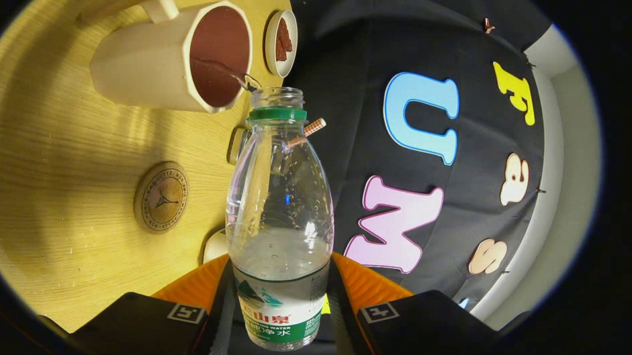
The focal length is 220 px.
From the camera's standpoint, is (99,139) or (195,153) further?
(195,153)

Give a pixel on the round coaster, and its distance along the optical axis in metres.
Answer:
[161, 196], 0.204 metres

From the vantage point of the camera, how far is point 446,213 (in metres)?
0.659

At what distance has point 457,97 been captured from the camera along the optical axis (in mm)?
627

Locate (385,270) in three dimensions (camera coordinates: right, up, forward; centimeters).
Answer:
(25.1, -36.9, 67.4)

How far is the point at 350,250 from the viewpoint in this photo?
2.181 feet

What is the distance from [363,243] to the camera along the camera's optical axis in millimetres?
662

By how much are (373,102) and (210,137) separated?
0.517 metres

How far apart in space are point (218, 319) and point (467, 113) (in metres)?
0.888

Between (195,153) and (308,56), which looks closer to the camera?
(195,153)

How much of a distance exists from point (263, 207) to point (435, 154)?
2.270 feet

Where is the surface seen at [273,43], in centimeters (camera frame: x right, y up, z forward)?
(-7.8, 31.4, 36.7)

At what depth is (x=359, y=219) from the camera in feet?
2.151

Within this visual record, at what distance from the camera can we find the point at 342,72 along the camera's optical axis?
0.632 m

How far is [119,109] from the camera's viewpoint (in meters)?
0.122

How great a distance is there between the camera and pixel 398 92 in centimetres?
62.8

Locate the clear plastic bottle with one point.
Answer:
[280,228]

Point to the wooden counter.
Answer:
(50,147)

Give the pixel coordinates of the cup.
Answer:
(150, 64)

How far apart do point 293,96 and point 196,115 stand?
0.689ft
